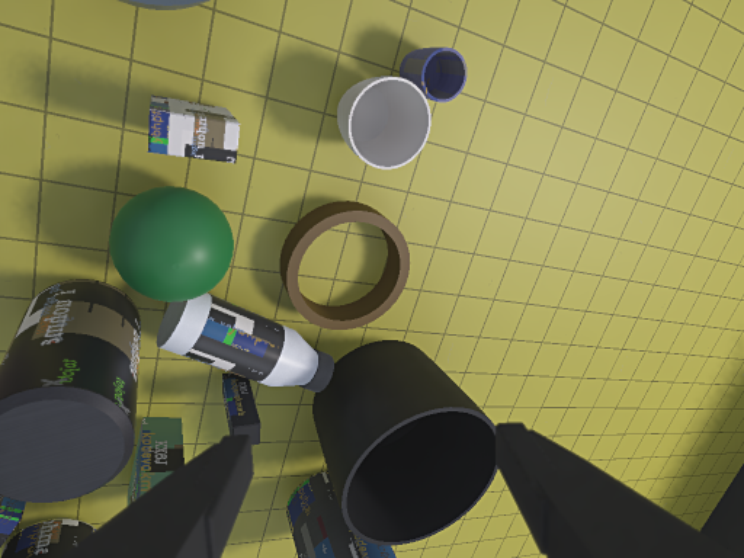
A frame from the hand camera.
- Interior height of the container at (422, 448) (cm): 9.3
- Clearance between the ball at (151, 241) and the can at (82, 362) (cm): 1.9
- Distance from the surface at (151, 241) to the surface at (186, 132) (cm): 5.9
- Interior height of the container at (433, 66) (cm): 3.0
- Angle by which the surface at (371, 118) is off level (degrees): 0
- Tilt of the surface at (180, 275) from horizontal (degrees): 11
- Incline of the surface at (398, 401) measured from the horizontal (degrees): 88
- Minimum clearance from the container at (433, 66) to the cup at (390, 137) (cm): 0.5
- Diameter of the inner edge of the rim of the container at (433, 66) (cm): 2.8
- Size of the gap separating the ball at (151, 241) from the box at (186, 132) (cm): 2.4
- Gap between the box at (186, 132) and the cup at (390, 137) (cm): 6.2
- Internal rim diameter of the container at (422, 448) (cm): 11.9
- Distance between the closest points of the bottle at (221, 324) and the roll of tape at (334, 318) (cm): 1.3
